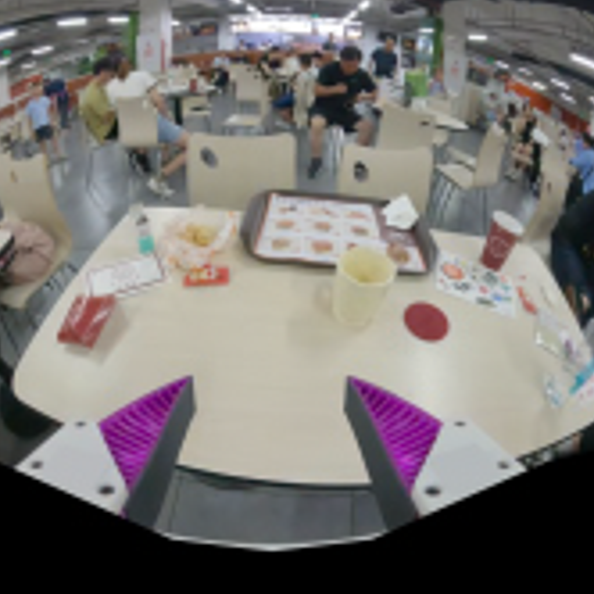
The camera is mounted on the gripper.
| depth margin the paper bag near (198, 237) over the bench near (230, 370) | 160 mm |
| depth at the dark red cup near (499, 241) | 604 mm |
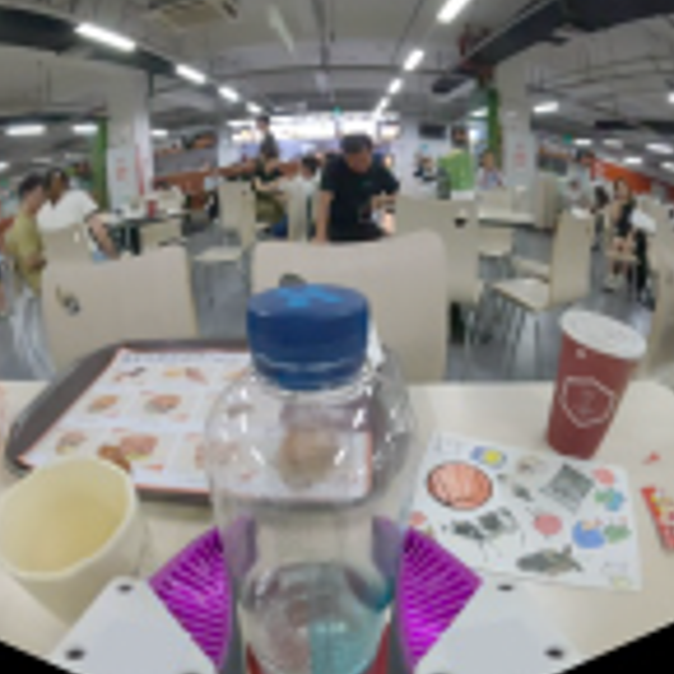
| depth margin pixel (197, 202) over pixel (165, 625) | 6508 mm |
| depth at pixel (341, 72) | 6355 mm |
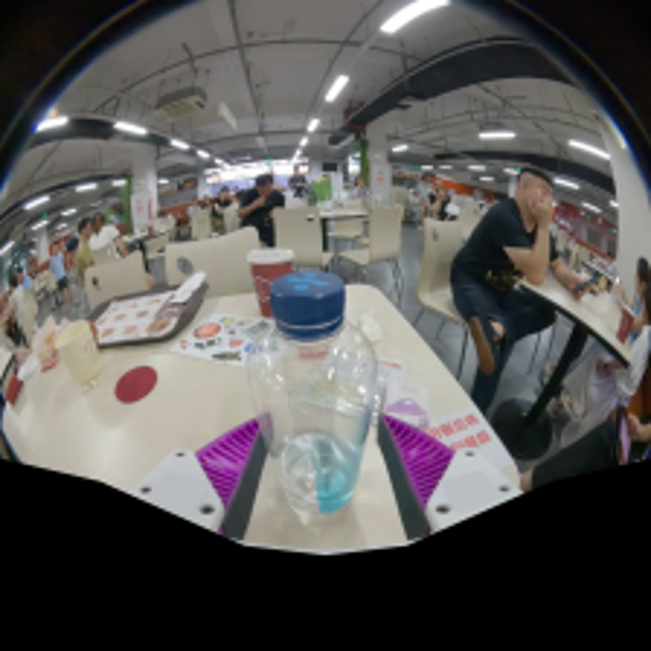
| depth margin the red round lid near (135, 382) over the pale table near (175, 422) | 55 mm |
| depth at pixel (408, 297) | 2484 mm |
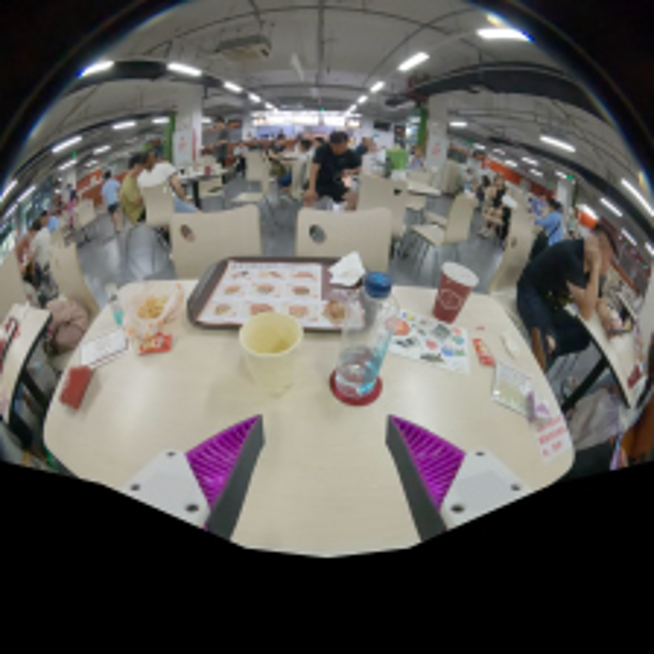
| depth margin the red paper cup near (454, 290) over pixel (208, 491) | 438 mm |
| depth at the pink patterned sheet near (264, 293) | 589 mm |
